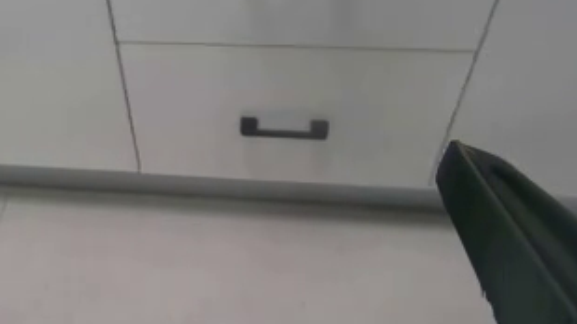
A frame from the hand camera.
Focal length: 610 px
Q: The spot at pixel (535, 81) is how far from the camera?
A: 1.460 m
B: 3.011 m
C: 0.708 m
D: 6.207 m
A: C: 0.708 m
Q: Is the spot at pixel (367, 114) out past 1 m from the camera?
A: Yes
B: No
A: B: No
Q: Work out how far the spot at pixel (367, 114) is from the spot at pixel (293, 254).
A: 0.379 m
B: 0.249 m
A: B: 0.249 m
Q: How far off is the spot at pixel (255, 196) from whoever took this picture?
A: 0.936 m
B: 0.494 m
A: A: 0.936 m
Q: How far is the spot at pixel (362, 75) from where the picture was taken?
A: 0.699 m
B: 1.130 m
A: A: 0.699 m
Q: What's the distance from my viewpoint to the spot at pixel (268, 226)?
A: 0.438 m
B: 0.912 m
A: B: 0.912 m
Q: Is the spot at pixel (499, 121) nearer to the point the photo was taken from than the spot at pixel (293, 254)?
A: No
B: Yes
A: B: Yes
